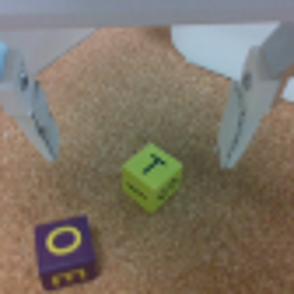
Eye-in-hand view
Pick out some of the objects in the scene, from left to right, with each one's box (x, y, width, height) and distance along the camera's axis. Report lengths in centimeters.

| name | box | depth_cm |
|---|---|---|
| purple letter cube | [35, 217, 63, 73] | 23.5 |
| yellow-green letter cube | [122, 144, 60, 70] | 27.6 |

